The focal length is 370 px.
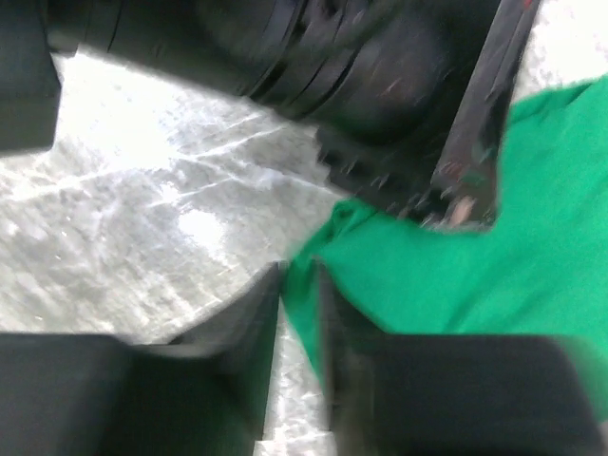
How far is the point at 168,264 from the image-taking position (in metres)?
0.245

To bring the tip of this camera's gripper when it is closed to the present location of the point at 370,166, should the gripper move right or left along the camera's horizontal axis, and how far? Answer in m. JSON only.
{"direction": "right", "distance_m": 0.028}

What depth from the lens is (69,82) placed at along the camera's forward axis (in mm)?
235

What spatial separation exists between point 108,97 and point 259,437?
0.757 feet

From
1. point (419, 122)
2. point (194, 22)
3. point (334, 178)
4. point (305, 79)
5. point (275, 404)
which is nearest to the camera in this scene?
point (194, 22)

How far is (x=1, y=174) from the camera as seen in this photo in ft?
0.790

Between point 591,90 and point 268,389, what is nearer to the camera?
point 268,389

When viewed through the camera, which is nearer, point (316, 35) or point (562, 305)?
point (316, 35)

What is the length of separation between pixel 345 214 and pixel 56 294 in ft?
0.655

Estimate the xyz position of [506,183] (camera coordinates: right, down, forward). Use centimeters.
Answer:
(11.0, -2.4, 20.8)

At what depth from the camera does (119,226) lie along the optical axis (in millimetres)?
243

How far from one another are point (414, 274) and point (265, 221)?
0.321ft

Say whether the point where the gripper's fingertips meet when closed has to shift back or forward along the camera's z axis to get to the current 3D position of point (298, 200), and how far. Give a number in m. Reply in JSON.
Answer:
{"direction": "forward", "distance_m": 0.091}

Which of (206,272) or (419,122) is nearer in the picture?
(419,122)

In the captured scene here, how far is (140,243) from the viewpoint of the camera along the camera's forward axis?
0.800ft

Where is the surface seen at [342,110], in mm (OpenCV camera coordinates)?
(9, -35, 113)

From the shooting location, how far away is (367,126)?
0.123 m

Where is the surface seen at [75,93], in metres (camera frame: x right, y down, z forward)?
(-0.151, -0.085, 0.236)

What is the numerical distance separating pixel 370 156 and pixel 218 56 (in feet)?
0.242

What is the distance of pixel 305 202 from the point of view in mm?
241

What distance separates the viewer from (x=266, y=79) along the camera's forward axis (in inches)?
3.77

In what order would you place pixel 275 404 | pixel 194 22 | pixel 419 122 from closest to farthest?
pixel 194 22 → pixel 419 122 → pixel 275 404

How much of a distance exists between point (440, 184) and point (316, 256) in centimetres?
11.3

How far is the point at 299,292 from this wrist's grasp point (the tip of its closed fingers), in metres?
0.096

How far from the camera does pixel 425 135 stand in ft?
0.411

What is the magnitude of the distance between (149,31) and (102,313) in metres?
0.223

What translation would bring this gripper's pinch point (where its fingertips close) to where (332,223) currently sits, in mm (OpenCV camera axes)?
(18, -20, 82)
